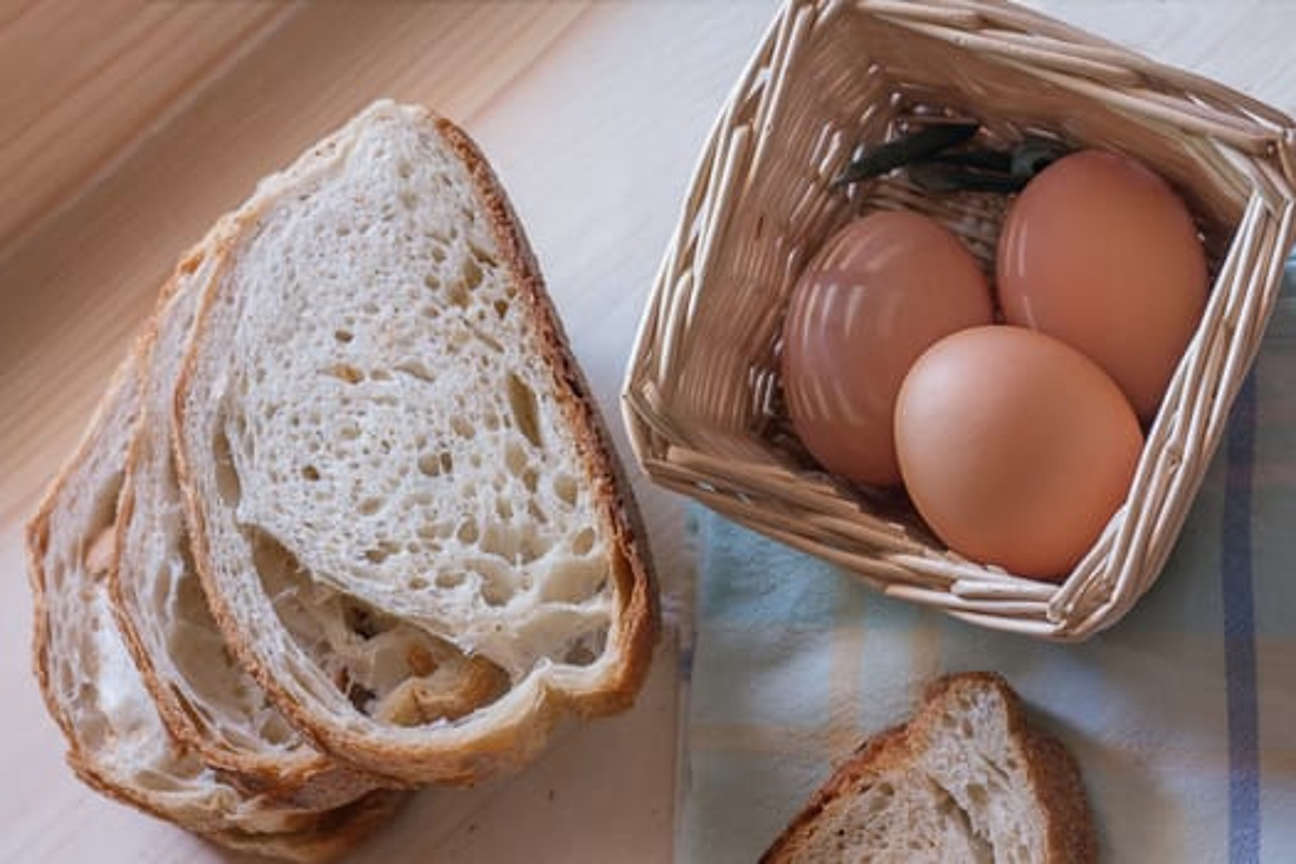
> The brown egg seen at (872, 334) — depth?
The camera is 51.4 centimetres from the brown egg seen at (872, 334).
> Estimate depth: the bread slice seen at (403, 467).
That's 55.0 centimetres.
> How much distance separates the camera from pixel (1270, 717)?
50.5 centimetres, roughly.
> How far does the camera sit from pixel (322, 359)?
I'd say 56.0 centimetres.
